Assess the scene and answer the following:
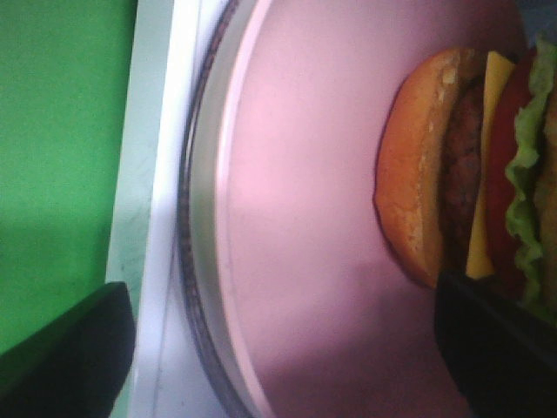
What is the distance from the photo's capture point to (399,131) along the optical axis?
181 mm

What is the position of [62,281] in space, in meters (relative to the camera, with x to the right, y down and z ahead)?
(-0.072, 0.029, 0.147)

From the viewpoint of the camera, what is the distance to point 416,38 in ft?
0.612

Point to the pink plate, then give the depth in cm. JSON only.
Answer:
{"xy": [305, 218], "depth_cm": 16.2}

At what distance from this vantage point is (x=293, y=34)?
143 mm

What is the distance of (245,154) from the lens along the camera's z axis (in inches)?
5.34

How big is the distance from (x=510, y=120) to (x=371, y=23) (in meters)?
0.064

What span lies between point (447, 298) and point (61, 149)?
12.6 cm

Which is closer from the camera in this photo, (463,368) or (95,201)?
(463,368)

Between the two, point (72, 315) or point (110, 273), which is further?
point (110, 273)

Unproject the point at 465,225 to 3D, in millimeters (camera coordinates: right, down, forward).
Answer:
(70, 12, 164)

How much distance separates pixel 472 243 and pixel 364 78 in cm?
7.6

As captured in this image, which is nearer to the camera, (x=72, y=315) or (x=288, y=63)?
(x=72, y=315)

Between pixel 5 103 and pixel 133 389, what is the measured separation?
3.64 inches

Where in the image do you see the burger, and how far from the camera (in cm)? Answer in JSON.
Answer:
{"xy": [461, 174], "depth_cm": 16.2}

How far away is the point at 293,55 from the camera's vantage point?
0.145 metres

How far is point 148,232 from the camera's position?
12.1 centimetres

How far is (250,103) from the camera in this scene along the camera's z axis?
13.4 cm

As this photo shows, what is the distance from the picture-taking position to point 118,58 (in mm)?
153
